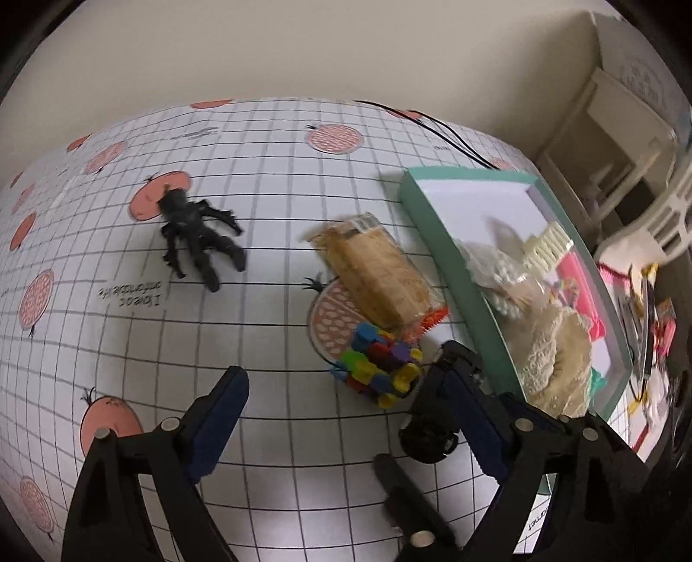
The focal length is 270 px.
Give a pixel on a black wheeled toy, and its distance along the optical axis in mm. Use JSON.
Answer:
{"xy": [431, 431], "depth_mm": 125}

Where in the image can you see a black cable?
(435,133)

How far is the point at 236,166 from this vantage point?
8.68 inches

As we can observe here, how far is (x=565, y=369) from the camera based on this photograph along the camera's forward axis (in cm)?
14.0

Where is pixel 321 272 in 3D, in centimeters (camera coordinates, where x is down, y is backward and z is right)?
(-1.8, -18.4, -1.6)

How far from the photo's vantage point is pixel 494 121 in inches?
14.29

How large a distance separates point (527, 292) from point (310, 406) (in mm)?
155

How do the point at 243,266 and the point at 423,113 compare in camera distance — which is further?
the point at 423,113

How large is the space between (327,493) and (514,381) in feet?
0.444

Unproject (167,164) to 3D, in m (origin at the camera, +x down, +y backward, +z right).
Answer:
(-0.142, -0.211, -0.189)

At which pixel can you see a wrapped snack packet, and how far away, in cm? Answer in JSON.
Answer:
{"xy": [376, 277], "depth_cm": 16.1}

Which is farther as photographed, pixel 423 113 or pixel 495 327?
pixel 423 113

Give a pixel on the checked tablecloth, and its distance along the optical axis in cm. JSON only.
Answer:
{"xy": [258, 345], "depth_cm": 15.5}

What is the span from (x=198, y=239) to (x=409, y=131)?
29.9cm

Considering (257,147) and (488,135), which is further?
(488,135)

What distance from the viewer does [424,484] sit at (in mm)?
132

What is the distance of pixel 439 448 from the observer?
0.389ft

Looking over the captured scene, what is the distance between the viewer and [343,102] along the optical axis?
1.019 feet

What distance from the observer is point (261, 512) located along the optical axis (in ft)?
0.364

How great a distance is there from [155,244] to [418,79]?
429 millimetres

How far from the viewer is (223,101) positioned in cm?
27.7
